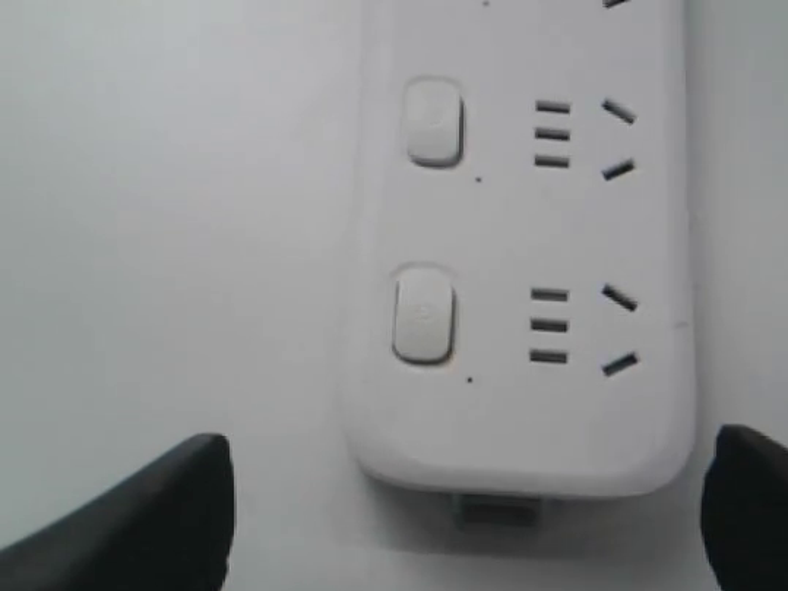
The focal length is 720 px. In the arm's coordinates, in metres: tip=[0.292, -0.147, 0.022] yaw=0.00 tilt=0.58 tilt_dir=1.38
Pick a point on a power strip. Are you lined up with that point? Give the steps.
Power strip: pixel (521, 357)
Going straight down, the gripper lands at: (460, 505)
Error right in the image ≈ 0.011 m
Error up in the image ≈ 0.028 m
Image right, in the arm's axes = (cos(yaw), sin(yaw)) = (cos(0.00), sin(0.00)) = (1.000, 0.000)
Image up, in the arm's axes = (-sin(yaw), cos(yaw)) = (0.000, 1.000)
Move = error right · image right + error up · image up = 0.011 · (1.000, 0.000) + 0.028 · (0.000, 1.000) = (0.011, 0.028) m
New position = tip + move = (0.292, -0.147) + (0.011, 0.028) = (0.303, -0.119) m
Distance to move = √(0.011² + 0.028²) = 0.030 m
Lined up (within 0.02 m)? 0.030 ≥ 0.02, so no
